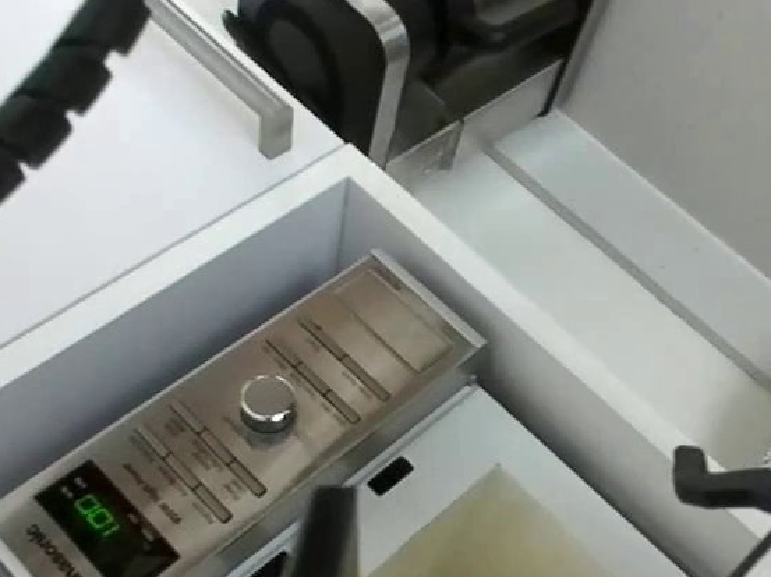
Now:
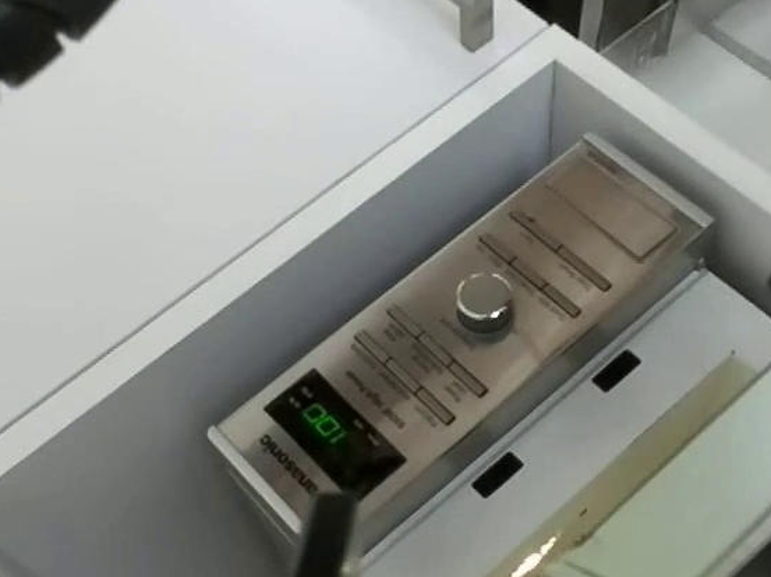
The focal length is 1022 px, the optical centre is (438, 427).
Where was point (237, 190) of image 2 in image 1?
[21, 270]
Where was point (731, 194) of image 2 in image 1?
[506, 323]
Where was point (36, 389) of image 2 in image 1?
out of view
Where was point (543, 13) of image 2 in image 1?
[338, 125]
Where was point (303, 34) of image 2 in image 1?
[101, 121]
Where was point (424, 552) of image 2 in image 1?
out of view
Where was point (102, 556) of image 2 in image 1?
out of view
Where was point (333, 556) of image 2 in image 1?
on the gripper
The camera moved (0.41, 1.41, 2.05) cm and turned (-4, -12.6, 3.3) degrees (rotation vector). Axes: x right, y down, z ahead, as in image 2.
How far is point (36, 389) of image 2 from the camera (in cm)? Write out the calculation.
Match in image 1: out of view, so can't triangulate
Depth by eye: about 49.4 cm
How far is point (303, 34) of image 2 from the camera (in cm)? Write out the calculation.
Match in image 1: (101, 121)
Lens distortion: small
Without the rotation = (101, 121) rotated by (4, 12.6, -3.3) degrees = (314, 71)
Disparity in y = 71 - 34 = 37 px
Pixels from centre = 71 - 427 = -356 px
Depth = (focal length * move down - pixels from centre * move ahead) / disparity = (1022 * 1.41 - (-356) * 2.05) / 37 = (1441.02 - (-729.8)) / 37 = 2170.82 / 37 = 58.7 cm
